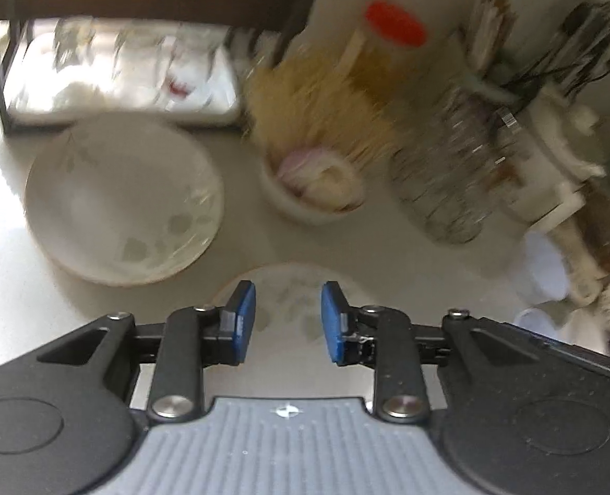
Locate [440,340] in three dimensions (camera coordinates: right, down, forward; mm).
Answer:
(36, 26, 99)

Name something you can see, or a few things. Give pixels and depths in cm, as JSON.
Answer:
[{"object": "small patterned plate", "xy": [290, 290], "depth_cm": 35.9}, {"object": "white bowl", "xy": [123, 201], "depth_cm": 34.6}, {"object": "red-lidded jar", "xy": [395, 24], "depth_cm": 43.8}]

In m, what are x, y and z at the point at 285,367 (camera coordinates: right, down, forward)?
(-0.017, 0.106, 0.331)

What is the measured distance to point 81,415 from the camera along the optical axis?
0.055 meters

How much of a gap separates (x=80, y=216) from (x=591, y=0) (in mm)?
864

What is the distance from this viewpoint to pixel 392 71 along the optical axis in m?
0.497

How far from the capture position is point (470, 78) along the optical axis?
52.0 cm

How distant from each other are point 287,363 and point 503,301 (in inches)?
13.34

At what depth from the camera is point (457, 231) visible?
52.0 centimetres

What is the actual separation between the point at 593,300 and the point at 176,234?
0.738 meters

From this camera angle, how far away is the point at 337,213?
0.364 meters

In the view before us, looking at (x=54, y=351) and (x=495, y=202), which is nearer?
(x=54, y=351)

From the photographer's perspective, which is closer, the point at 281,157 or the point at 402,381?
the point at 402,381

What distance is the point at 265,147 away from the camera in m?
0.361

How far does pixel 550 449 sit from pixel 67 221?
0.372m

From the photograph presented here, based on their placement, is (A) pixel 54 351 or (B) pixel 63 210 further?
(B) pixel 63 210

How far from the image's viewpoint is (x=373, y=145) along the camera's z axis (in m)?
0.394

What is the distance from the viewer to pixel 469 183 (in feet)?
1.430
